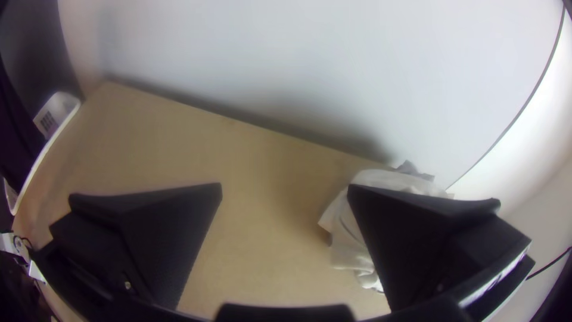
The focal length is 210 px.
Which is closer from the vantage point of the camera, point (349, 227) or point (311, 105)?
point (349, 227)

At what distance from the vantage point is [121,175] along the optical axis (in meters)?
0.361

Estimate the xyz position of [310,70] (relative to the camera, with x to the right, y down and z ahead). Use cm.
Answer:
(6.3, -17.4, 51.8)

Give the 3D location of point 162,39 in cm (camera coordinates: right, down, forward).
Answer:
(-40.8, -32.0, 53.1)

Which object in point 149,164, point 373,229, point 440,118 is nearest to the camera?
point 373,229

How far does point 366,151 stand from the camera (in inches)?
26.68

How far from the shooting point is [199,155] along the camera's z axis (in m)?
0.446

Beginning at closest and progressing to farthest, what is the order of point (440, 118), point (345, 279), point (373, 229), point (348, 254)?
1. point (373, 229)
2. point (348, 254)
3. point (345, 279)
4. point (440, 118)

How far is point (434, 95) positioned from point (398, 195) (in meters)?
0.550

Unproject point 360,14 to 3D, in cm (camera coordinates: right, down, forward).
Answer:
(16.5, -27.1, 37.5)

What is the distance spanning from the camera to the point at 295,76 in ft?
1.780

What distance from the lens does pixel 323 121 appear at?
63.2 centimetres

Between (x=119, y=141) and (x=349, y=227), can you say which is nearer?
(x=349, y=227)

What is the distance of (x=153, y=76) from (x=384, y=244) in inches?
34.00

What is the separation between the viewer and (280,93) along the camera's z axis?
23.48 inches

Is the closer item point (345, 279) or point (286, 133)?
point (345, 279)

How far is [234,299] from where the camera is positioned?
26.3 cm

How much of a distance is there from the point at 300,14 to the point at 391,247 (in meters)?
0.476

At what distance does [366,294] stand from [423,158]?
20.99 inches

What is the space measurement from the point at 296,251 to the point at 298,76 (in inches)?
16.85

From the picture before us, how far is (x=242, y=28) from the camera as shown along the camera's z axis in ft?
1.537

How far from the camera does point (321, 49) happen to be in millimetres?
466

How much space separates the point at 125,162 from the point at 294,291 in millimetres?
471
